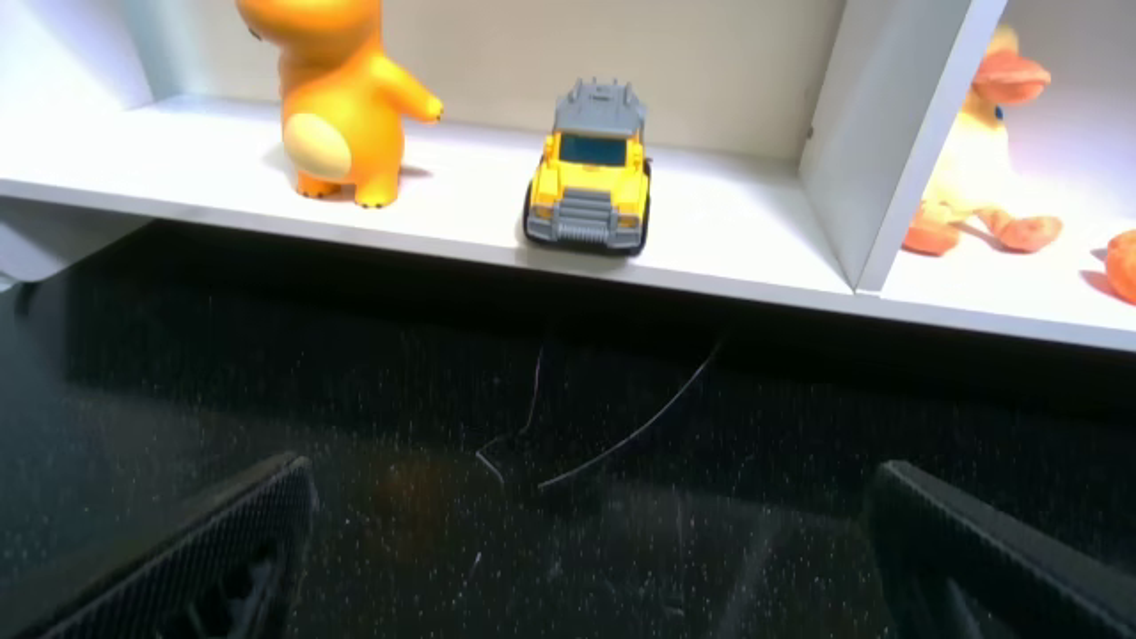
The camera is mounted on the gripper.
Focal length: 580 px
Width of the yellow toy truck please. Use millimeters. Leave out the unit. 54
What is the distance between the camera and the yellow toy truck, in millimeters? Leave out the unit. 271
